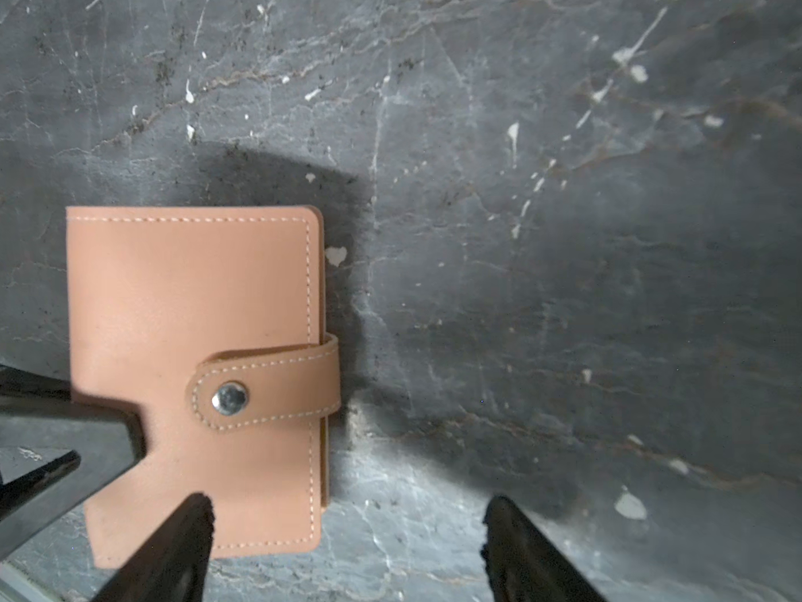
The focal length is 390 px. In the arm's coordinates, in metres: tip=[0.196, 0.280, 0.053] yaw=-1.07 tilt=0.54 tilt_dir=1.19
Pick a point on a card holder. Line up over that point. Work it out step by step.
Card holder: pixel (192, 305)
Spot straight below the gripper: (388, 440)
Offset right in the image ~ -0.049 m
Offset up in the image ~ 0.045 m
Image right, in the arm's axes = (cos(yaw), sin(yaw)) = (cos(-1.07), sin(-1.07)) = (0.480, -0.877)
Image up, in the arm's axes = (-sin(yaw), cos(yaw)) = (0.877, 0.480)
Move = offset right * image right + offset up * image up = -0.049 * (0.480, -0.877) + 0.045 * (0.877, 0.480) = (0.016, 0.065) m
Target = tip + move = (0.196, 0.280) + (0.016, 0.065) = (0.212, 0.345) m
Length of the move = sqrt(0.016**2 + 0.065**2) = 0.067 m
Lined up to begin with (within 0.02 m)? 0.067 >= 0.02, so no
